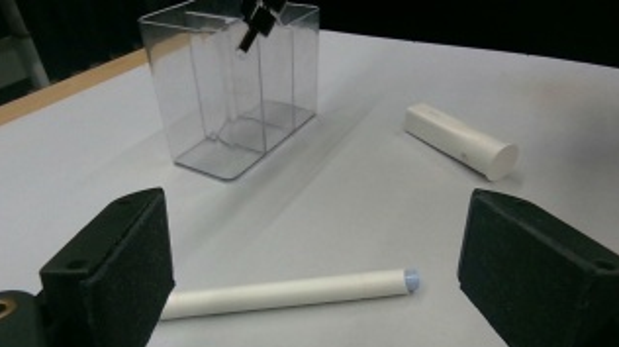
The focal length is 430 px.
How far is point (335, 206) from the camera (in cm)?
27.4
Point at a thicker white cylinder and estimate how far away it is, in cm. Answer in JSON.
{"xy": [461, 138], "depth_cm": 29.4}
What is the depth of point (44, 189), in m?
0.307
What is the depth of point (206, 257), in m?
0.243
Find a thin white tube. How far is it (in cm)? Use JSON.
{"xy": [286, 293], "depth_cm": 20.9}
